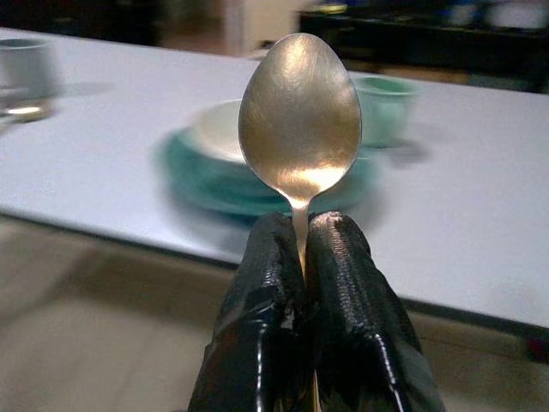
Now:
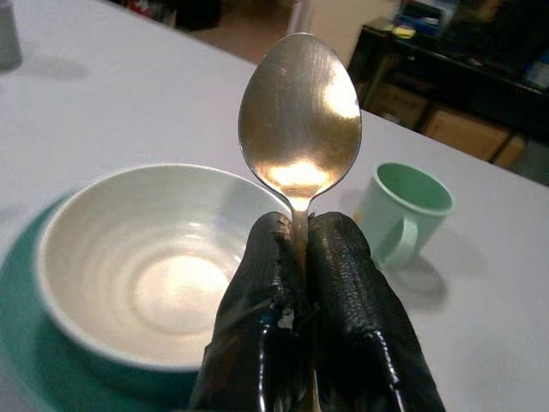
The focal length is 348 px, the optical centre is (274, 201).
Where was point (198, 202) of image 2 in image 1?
hidden
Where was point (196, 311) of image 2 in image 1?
hidden
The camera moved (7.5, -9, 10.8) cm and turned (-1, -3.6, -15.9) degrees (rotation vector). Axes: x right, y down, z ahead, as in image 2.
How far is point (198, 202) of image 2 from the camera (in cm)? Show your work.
Same point in image 1: hidden, so can't triangulate
Depth ≈ 24.9 cm
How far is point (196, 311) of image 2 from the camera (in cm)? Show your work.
Same point in image 1: hidden, so can't triangulate
Depth ≈ 22.3 cm
